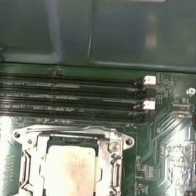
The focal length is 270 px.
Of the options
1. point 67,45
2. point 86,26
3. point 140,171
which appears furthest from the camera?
point 140,171

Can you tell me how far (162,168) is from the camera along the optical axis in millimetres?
233

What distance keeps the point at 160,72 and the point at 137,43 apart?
0.059m

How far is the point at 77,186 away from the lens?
0.709ft

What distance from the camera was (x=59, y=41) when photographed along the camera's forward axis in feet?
0.660

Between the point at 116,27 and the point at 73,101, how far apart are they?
8.0 centimetres

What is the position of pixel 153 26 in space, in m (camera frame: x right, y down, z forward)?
(0.034, -0.043, 0.175)

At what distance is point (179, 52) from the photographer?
0.702 feet

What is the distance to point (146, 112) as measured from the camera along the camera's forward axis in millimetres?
229

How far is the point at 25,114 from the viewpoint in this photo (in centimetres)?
23.1

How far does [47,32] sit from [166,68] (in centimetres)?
11.1

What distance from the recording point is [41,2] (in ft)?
0.502

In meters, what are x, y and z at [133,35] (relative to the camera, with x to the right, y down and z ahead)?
(0.023, -0.041, 0.188)

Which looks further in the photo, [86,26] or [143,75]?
[143,75]

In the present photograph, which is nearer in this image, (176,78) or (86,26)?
(86,26)

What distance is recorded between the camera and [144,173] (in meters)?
0.231

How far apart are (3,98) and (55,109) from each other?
0.153 feet
